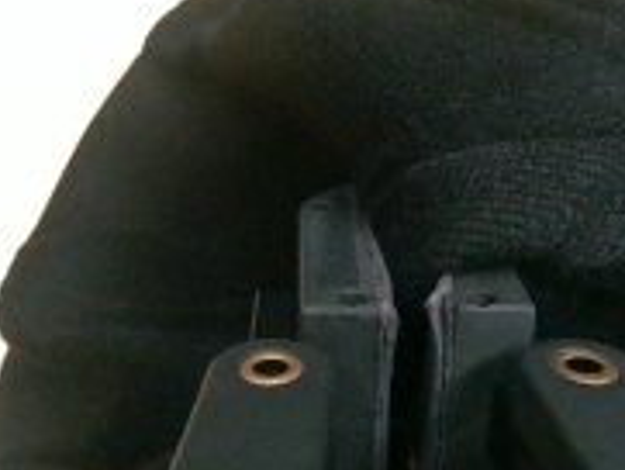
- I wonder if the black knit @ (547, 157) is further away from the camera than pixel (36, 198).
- no
